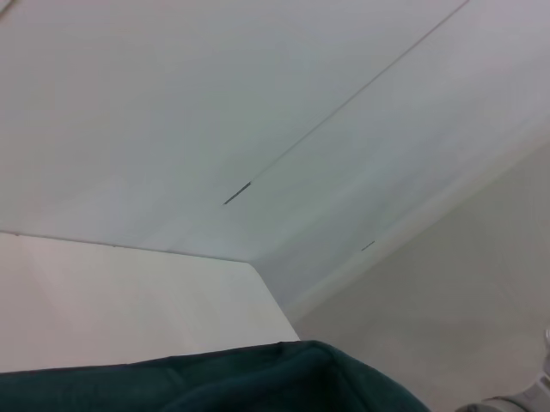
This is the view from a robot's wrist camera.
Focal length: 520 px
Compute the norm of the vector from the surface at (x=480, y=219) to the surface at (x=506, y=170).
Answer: Best guess: 0.150 m.
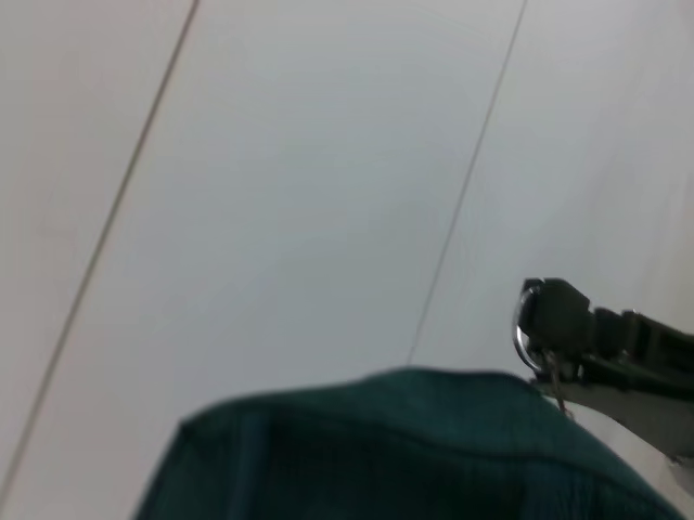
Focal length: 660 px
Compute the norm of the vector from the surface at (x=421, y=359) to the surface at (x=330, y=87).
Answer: Best guess: 0.311 m.
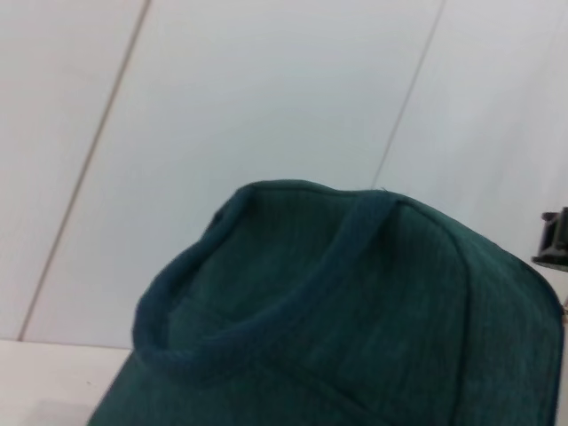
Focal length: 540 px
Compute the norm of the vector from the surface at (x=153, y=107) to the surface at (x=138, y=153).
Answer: Best guess: 0.041 m.
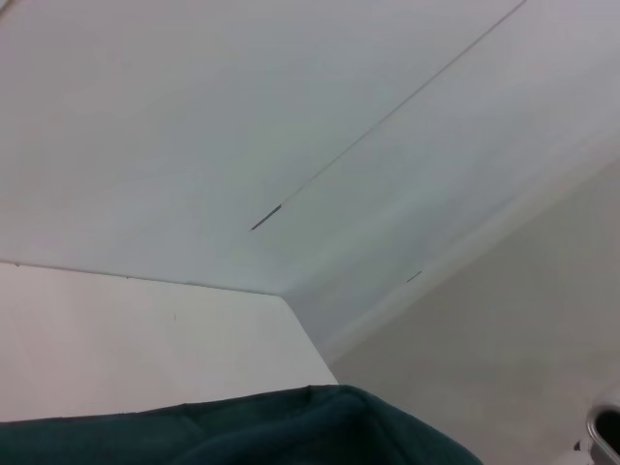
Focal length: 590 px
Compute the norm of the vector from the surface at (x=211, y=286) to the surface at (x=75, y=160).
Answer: Best guess: 0.349 m.
